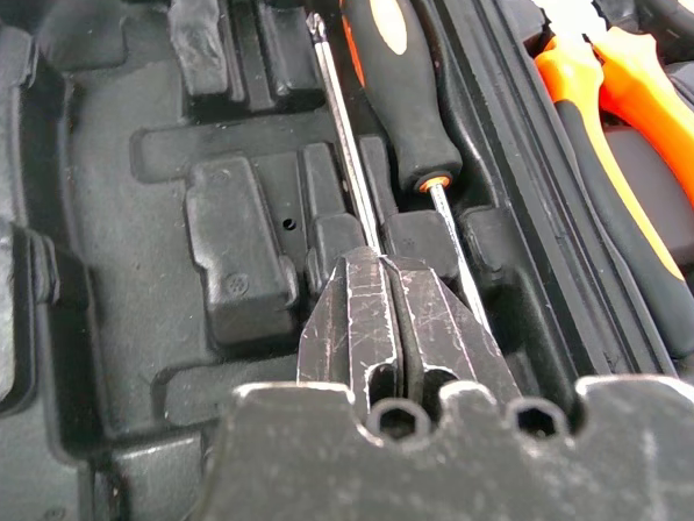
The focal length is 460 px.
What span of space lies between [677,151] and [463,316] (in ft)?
0.374

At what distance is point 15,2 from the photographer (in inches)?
5.32

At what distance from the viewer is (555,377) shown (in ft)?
0.376

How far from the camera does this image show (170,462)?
10.4 centimetres

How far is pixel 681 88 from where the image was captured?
0.484 ft

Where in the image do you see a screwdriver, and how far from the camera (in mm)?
[401, 115], 134 mm

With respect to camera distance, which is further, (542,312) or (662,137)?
(662,137)

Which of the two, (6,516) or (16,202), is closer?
(6,516)

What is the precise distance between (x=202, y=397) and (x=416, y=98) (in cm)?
10.1

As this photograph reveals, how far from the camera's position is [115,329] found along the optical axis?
0.119m

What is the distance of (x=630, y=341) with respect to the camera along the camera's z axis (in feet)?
0.370

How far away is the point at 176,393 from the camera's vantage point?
116 millimetres

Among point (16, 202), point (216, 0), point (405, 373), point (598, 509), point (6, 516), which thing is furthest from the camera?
point (216, 0)

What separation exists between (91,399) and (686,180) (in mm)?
176

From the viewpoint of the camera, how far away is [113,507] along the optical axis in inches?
3.82

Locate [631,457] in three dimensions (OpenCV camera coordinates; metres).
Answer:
(0.026, 0.018, 0.043)

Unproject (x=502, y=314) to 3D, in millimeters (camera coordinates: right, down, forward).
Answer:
(43, 15, 126)

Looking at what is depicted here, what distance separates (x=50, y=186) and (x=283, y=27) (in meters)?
0.086
